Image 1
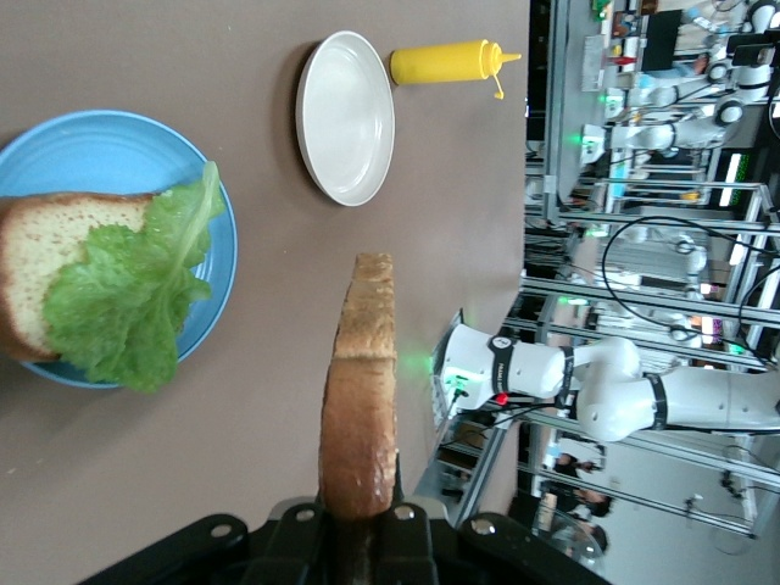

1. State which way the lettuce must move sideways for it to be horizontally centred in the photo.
Right.
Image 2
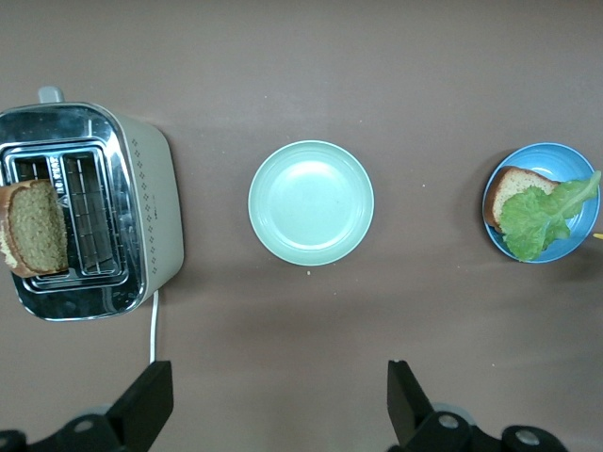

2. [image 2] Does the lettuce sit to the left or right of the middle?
Right.
